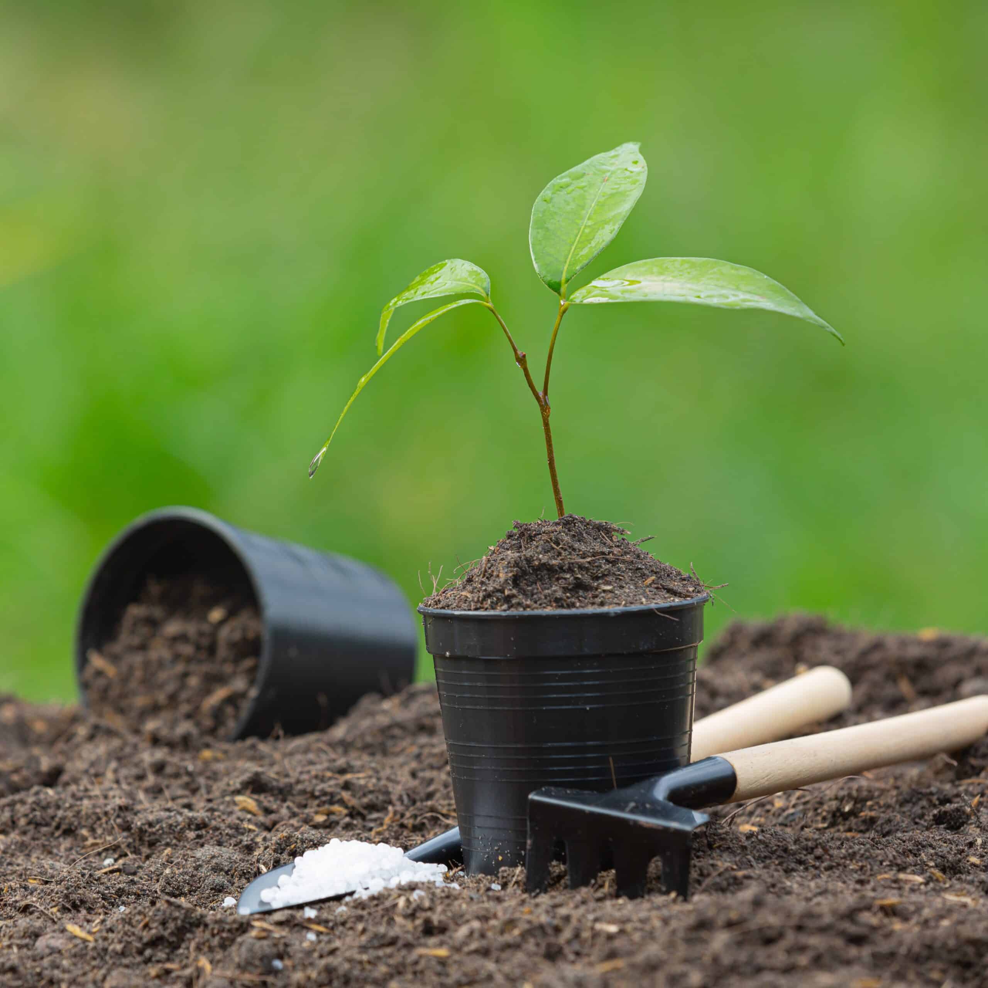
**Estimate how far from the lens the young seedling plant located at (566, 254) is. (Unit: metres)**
0.438

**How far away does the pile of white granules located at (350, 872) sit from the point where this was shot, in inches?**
16.8

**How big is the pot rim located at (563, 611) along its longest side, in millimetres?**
78

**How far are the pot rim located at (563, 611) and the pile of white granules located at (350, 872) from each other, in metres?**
0.093

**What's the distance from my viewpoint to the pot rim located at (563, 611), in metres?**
0.419

